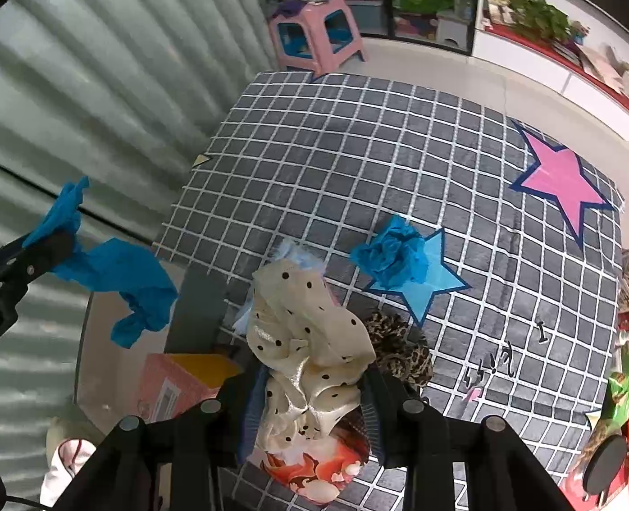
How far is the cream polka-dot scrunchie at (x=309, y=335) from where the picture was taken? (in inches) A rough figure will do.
4

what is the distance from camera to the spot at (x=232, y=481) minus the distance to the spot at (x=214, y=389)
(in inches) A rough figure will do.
2

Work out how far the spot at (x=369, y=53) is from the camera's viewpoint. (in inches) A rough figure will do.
50

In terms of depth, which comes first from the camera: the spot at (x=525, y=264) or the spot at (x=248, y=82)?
spot at (x=525, y=264)

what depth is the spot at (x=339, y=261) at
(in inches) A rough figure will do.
15

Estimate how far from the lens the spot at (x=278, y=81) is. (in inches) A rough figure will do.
20

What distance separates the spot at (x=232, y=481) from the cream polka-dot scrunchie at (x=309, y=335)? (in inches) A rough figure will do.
14

